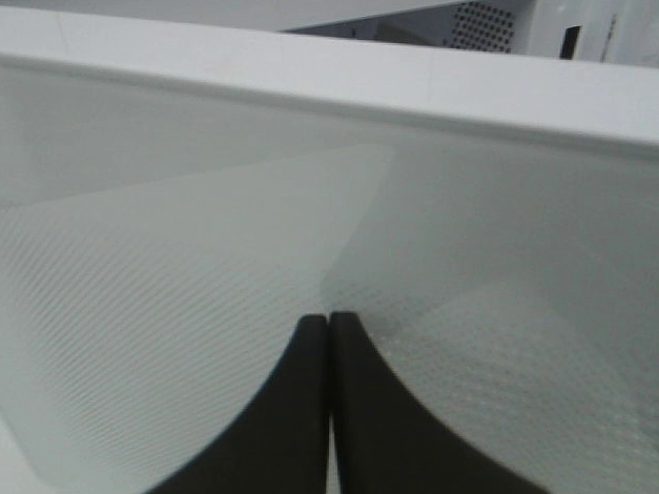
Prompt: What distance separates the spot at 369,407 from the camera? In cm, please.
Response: 8.1cm

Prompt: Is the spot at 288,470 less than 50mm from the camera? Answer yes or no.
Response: no

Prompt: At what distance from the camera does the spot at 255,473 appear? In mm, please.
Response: 64mm

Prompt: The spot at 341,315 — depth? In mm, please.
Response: 116mm

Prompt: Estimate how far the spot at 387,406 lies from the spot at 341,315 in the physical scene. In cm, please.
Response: 3.6cm

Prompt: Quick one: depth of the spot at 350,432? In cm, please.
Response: 7.6cm

